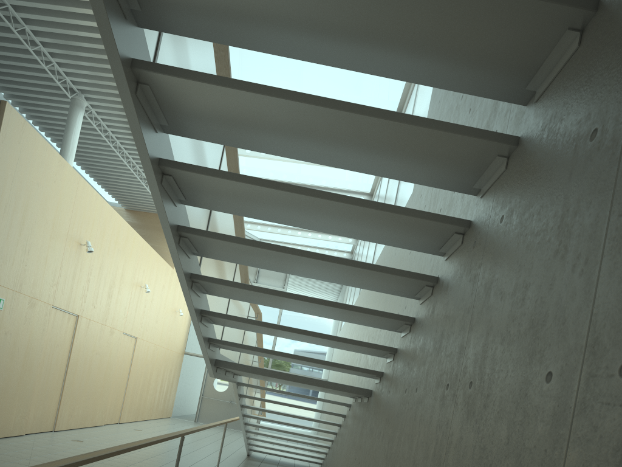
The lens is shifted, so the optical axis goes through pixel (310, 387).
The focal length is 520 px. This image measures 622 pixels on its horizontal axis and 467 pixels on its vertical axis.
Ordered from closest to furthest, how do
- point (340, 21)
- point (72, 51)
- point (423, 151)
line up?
point (340, 21)
point (423, 151)
point (72, 51)

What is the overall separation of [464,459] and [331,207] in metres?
1.40

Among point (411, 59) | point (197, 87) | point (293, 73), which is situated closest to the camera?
point (411, 59)

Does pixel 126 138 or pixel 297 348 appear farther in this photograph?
pixel 297 348

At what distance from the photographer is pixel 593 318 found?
119cm

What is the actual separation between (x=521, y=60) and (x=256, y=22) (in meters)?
0.93

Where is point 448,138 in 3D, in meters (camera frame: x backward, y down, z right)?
(-2.02, -0.98, 0.54)

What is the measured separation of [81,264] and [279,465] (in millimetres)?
5077

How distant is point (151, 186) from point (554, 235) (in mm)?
1879

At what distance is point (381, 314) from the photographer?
3.42 meters

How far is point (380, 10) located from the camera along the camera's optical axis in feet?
5.42

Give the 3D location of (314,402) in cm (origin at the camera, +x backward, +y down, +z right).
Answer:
(-1671, 48, 13)

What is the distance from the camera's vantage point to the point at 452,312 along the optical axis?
2.48 metres

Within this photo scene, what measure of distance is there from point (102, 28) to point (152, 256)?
1073 centimetres

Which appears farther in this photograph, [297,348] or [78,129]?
[297,348]

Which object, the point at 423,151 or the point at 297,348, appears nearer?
the point at 423,151

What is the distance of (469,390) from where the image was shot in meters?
1.98

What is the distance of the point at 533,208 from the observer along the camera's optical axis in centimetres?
169

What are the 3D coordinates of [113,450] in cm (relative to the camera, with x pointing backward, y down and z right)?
(-299, 36, -114)

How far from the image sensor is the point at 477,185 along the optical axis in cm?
235

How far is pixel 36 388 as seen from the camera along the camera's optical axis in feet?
26.2

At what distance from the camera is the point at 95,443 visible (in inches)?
334

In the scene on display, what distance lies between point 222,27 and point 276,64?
6.40 meters
